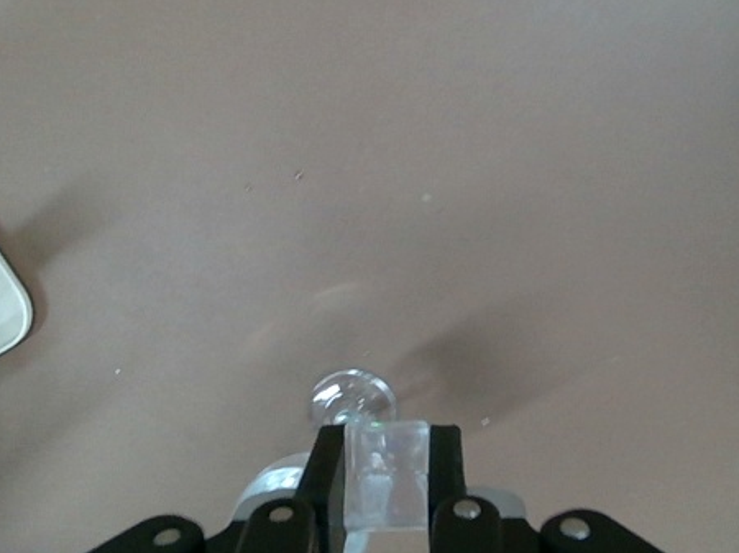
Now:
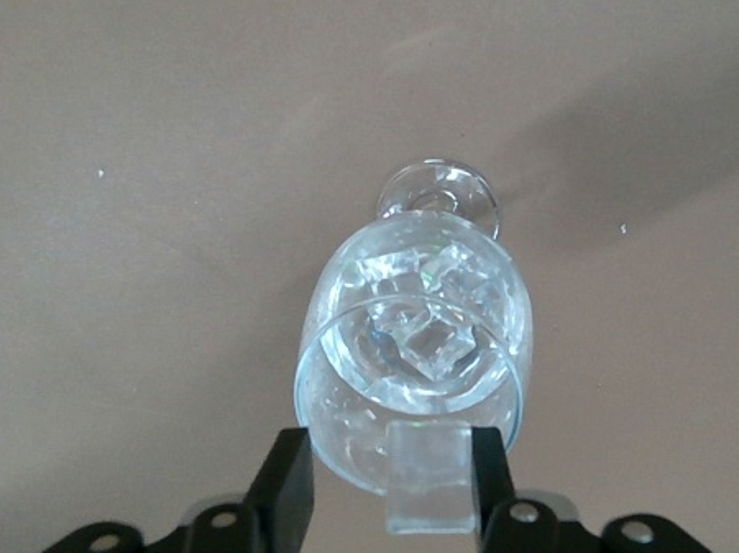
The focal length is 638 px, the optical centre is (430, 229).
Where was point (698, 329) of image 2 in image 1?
[546, 491]
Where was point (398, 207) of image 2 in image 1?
[325, 400]
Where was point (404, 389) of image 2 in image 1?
out of view
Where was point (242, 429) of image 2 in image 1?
hidden
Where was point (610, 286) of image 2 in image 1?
[478, 459]
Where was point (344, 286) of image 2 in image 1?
hidden
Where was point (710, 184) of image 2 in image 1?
[545, 391]
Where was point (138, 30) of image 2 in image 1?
[145, 279]
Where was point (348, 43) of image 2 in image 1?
[288, 292]
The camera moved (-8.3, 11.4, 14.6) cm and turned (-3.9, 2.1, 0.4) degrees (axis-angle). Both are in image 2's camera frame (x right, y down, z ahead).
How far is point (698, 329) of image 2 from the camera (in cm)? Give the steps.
Same point in image 1: (546, 491)
Lens distortion: small
With the camera's turn undone = (546, 491) rotated by (3.9, -2.1, -0.4) degrees = (521, 439)
Shift in x = 521 − 698 = -177 px
Pixels from centre = 521 − 430 = 91 px
Depth = (focal length × move right − pixels from centre × move ahead) / shift = (638 × (-8.3) − 91 × 14.6) / (-177) = (-5295.4 − 1328.6) / (-177) = -6624 / (-177) = 37.4 cm
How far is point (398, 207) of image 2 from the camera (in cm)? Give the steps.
Same point in image 1: (325, 400)
Lens distortion: small
With the camera's turn undone = (325, 400) rotated by (3.9, -2.1, -0.4) degrees = (304, 356)
Shift in y = 356 − 207 = 149 px
Pixels from centre = 356 − 229 = 127 px
Depth = (focal length × move down − pixels from centre × move ahead) / shift = (638 × 11.4 − 127 × 14.6) / 149 = (7273.2 − 1854.2) / 149 = 5419 / 149 = 36.4 cm
